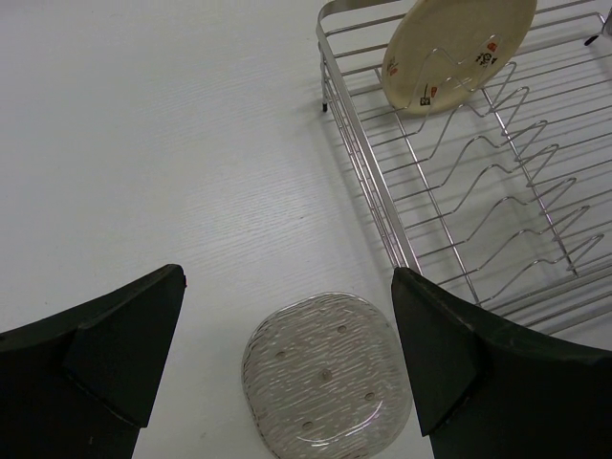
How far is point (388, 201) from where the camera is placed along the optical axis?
279mm

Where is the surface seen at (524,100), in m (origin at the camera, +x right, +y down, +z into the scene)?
(0.268, -0.157, 0.440)

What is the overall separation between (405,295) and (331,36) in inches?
15.63

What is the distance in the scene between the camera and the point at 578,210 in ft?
1.342

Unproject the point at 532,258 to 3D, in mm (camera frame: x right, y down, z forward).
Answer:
(246, 27, 392)

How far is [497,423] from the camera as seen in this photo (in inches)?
2.77

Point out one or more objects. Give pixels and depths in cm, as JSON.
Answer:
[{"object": "tan plate", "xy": [469, 24], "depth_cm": 34.2}]

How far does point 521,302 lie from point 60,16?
1.914 ft

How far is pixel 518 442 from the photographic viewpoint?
0.067m

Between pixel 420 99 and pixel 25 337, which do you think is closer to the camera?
pixel 25 337

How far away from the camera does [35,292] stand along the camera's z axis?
0.343m

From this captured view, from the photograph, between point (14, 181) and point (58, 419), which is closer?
point (58, 419)

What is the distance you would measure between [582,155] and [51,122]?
586 millimetres

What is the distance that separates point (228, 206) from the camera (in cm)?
37.8

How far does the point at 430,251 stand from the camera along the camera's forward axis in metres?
0.384

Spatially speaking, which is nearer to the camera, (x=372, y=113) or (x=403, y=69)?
(x=403, y=69)

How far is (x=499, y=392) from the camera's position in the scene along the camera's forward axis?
6.9 cm

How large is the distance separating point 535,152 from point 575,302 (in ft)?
0.556
